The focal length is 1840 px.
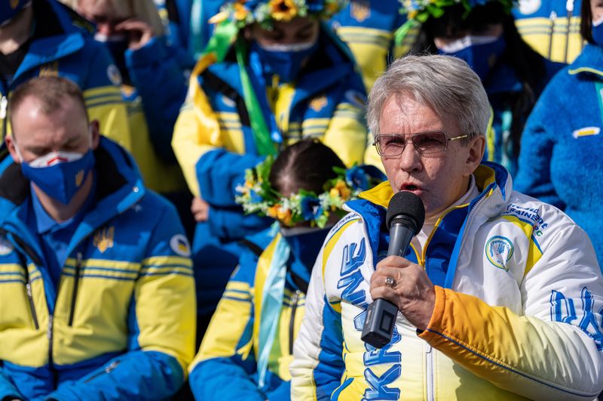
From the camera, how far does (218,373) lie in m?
8.92

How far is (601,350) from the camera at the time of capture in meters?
5.55

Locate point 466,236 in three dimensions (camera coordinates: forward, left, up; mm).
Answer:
(5965, -537, -117)

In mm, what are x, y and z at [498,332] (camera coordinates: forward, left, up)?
(5332, -572, -383)

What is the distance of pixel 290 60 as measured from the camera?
1165 centimetres

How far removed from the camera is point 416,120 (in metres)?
5.98

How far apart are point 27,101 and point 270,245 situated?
1492 mm

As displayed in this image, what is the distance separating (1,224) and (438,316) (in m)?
4.64

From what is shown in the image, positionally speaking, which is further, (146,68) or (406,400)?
(146,68)

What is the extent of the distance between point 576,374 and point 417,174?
0.97 m

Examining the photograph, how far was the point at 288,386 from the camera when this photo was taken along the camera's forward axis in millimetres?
8672

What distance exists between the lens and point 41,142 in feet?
30.9

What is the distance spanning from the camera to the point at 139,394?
898 centimetres

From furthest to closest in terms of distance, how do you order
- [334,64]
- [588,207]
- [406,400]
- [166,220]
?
[334,64]
[166,220]
[588,207]
[406,400]

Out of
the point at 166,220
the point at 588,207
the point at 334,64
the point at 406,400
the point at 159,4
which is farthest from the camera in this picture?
the point at 159,4

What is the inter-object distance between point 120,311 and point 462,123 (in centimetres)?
379

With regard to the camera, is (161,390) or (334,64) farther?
(334,64)

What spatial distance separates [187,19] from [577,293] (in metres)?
9.74

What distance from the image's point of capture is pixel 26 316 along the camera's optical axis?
9.34 meters

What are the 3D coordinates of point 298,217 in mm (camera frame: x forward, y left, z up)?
(8727, 13, -82)

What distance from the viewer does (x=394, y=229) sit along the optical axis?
5.34 meters

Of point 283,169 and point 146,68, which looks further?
point 146,68

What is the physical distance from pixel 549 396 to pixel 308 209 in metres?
3.41
